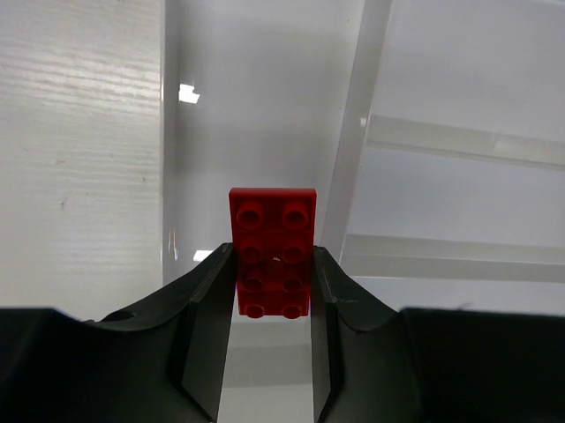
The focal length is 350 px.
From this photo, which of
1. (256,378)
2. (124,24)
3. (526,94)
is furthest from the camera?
(256,378)

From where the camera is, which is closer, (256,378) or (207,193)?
(207,193)

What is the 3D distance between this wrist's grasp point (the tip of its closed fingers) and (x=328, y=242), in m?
0.099

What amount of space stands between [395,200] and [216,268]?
0.161 meters

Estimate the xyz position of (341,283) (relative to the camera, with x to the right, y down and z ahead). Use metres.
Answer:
(0.017, 0.020, 0.100)

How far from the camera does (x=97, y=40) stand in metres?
0.180

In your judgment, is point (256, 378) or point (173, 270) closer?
point (173, 270)

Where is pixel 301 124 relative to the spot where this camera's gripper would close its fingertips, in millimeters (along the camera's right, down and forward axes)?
(18, -72, 62)

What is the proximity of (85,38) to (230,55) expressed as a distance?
0.248 feet

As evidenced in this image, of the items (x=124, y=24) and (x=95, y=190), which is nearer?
(x=124, y=24)

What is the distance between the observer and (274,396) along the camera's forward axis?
0.286m

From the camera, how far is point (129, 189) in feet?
0.686

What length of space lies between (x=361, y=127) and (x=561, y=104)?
144 mm

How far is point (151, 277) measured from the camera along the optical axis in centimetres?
23.0

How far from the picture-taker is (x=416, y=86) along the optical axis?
0.214m

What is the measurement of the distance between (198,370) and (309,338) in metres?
0.191

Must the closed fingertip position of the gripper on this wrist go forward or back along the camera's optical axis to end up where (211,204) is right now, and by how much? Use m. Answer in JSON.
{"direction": "forward", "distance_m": 0.070}

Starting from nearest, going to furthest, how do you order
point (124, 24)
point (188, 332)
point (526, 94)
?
point (188, 332)
point (124, 24)
point (526, 94)

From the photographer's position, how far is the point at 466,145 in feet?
0.766

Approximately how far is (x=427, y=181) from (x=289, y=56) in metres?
0.124

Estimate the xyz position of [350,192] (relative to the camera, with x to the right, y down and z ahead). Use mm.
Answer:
(45, -15, 231)

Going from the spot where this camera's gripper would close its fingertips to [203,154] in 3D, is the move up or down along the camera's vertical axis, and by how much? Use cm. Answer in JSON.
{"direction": "up", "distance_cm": 5.3}

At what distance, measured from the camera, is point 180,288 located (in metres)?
0.096

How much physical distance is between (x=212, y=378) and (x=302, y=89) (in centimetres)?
16.3

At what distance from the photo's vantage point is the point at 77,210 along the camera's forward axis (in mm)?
208

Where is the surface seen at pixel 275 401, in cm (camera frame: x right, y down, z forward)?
(-0.6, 15.7, 28.8)

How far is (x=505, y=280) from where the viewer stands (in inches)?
11.08
